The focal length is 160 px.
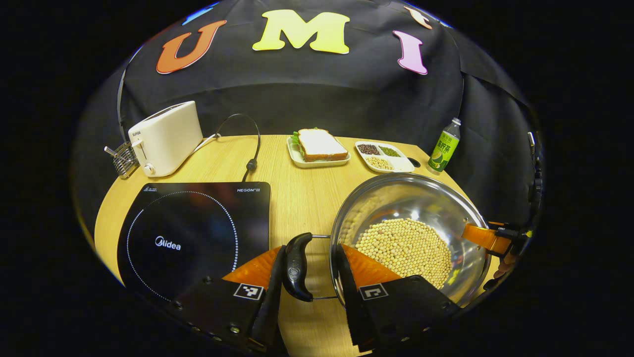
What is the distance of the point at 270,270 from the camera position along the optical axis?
92 millimetres

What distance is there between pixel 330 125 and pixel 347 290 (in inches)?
22.70

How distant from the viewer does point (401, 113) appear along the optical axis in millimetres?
533

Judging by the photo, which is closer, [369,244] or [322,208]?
[369,244]

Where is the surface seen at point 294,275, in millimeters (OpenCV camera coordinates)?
(-16, 81, 100)

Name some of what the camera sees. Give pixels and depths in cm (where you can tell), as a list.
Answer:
- white toaster [166, 139]
- sandwich plate [317, 148]: 34.4 cm
- green bottle [444, 146]: 32.2 cm
- wooden table [297, 198]: 26.5 cm
- steel pot [411, 208]: 22.4 cm
- wire rack [119, 158]

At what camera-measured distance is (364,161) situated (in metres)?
0.377

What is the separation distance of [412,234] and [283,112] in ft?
1.790

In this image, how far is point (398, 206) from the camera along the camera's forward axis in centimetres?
22.4

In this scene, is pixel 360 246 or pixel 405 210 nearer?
pixel 360 246

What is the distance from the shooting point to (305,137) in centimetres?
38.5

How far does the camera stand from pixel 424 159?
0.439 metres

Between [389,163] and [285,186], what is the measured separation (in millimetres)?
257

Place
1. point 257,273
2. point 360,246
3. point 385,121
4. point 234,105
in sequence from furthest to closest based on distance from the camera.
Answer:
point 385,121 > point 234,105 > point 360,246 > point 257,273

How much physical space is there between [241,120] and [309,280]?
56.8 centimetres

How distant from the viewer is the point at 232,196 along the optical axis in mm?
193

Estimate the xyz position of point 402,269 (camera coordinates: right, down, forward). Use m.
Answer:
(0.115, 0.133, 0.153)

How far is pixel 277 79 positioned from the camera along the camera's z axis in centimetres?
41.9
